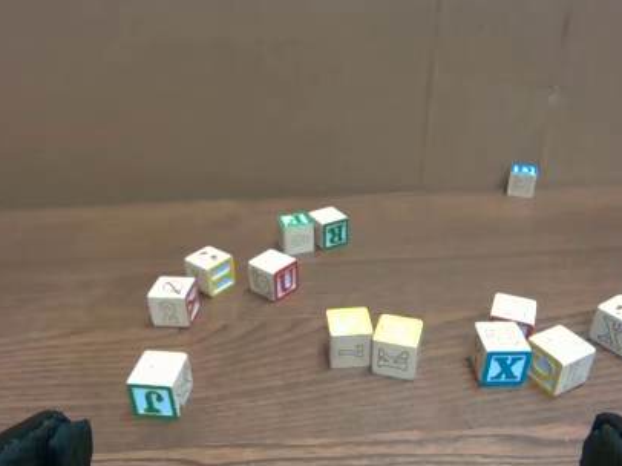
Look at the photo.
**Question:** Horizontal alignment with the yellow cubes located at (397, 347) requires moving which way, left or right?
[1] left
[2] right
**Answer:** [2] right

**Question:** I want to know how far the yellow cubes located at (397, 347) is from the camera.
[1] 0.330 m
[2] 0.725 m
**Answer:** [1] 0.330 m

